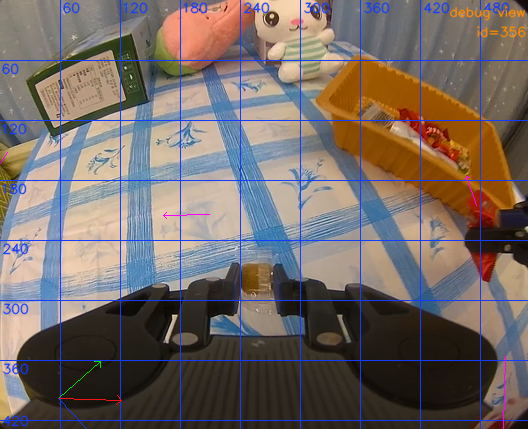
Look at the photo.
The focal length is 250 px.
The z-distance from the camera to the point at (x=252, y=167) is 26 cm.
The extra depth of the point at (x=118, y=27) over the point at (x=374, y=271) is 13 cm.
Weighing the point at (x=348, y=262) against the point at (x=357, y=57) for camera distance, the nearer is the point at (x=348, y=262).
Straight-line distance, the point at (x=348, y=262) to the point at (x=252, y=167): 14 cm.
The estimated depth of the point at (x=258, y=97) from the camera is 35 cm.
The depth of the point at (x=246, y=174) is 26 cm.
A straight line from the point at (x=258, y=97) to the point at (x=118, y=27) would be 34 cm long.
